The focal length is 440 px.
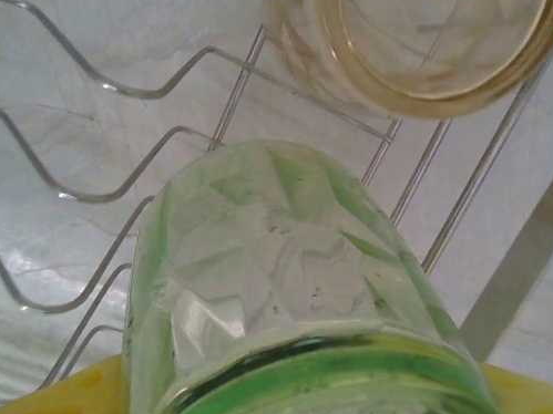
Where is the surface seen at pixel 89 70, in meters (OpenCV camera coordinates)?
(-0.078, -0.057, 0.186)

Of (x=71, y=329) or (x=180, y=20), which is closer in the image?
(x=180, y=20)

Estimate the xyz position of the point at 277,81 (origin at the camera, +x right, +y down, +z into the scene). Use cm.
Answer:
(0.1, -5.5, 19.2)

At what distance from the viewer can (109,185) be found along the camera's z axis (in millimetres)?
198

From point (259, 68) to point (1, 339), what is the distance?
0.179 metres

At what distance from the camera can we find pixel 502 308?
0.227 metres

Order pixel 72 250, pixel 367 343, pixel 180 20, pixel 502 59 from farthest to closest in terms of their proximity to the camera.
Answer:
pixel 72 250 > pixel 180 20 > pixel 502 59 > pixel 367 343

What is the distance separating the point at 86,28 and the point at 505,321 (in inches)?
9.75

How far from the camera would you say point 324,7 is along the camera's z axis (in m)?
0.086

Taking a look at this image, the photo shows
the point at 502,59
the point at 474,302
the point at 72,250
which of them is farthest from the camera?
the point at 474,302

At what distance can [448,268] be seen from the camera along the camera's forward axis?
0.219 meters

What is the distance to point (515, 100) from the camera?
20.0 cm

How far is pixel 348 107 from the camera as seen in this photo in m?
0.197

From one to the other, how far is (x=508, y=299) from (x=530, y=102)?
0.102 m

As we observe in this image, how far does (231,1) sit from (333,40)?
11.1 centimetres

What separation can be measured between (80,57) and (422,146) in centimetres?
15.5

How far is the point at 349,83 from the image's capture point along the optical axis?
9.4 centimetres

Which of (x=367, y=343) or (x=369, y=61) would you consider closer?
(x=367, y=343)

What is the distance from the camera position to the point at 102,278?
0.209m

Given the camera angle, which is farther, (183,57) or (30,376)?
(30,376)

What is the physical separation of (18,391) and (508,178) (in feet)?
0.878

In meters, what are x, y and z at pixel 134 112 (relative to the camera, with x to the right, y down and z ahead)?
(-0.061, -0.041, 0.192)

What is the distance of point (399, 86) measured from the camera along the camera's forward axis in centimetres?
9.5
